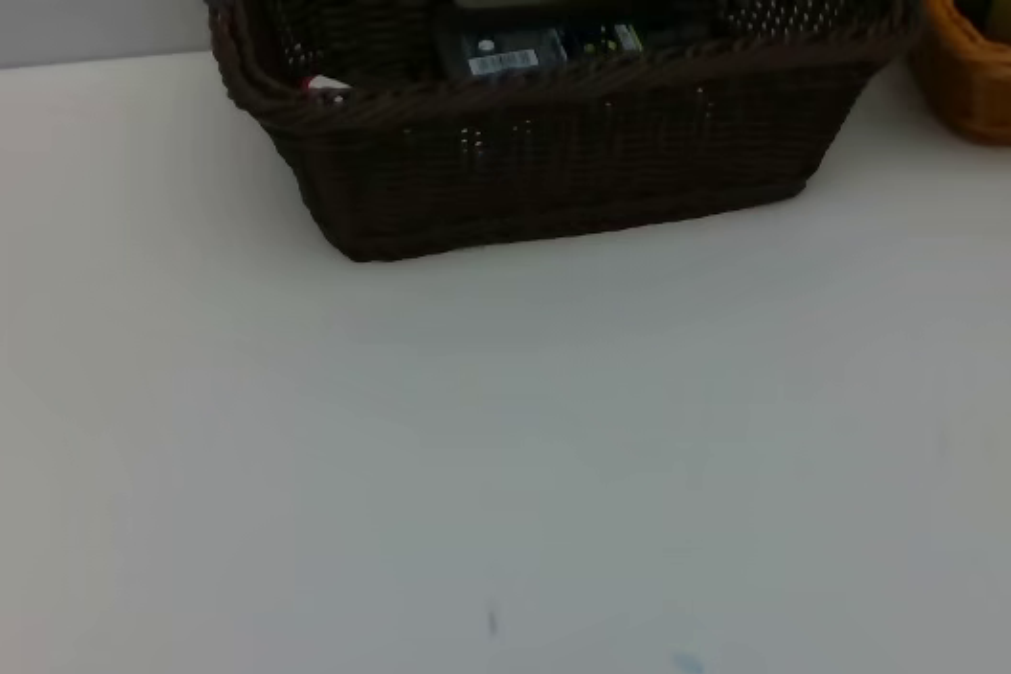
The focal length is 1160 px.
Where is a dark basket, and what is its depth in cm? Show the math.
Pixel: (560, 152)
Endpoints: (265, 131), (837, 131)
Span in the image = 837 - 265 = 572 px
True span ≈ 25.5 cm
Distance = focal length × true span / span in the image = 1160 × 25.5 / 572 = 51.7 cm
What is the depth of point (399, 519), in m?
0.46
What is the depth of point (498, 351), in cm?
51.2
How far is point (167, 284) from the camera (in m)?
0.53
